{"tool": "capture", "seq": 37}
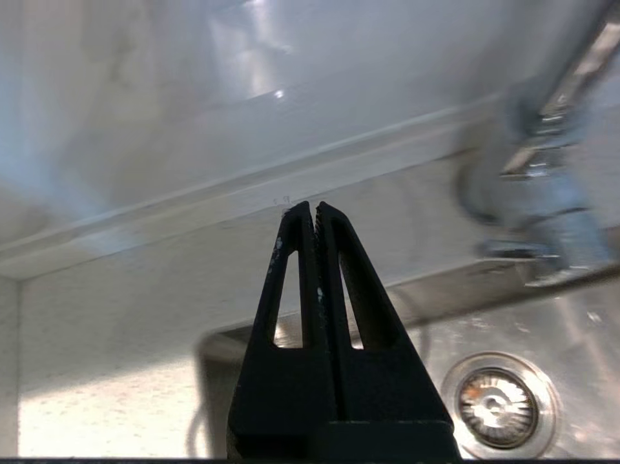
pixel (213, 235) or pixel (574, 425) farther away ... pixel (574, 425)
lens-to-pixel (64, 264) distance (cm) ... 38
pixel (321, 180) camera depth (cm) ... 37
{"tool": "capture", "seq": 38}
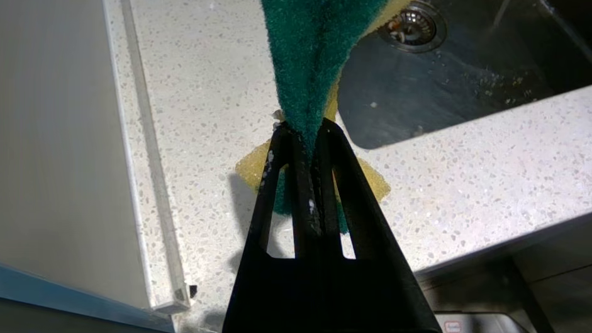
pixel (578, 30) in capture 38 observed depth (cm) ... 63
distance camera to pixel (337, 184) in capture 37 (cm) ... 37
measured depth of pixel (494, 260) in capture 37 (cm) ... 33
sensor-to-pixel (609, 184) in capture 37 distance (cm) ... 34
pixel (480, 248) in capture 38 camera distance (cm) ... 29
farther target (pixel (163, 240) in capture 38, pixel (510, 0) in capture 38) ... pixel (510, 0) in capture 38
